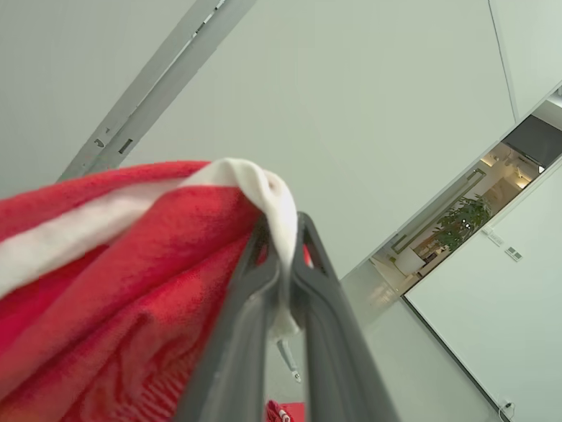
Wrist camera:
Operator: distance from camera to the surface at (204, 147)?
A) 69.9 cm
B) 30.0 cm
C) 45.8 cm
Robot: A) 69.9 cm
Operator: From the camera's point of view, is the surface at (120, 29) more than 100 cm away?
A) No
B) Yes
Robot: A) No
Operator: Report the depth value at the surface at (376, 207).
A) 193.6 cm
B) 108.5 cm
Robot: B) 108.5 cm
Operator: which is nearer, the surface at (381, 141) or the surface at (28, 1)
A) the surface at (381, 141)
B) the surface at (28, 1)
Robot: B) the surface at (28, 1)
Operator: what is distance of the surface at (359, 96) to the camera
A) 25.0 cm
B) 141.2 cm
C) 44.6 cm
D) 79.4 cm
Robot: D) 79.4 cm
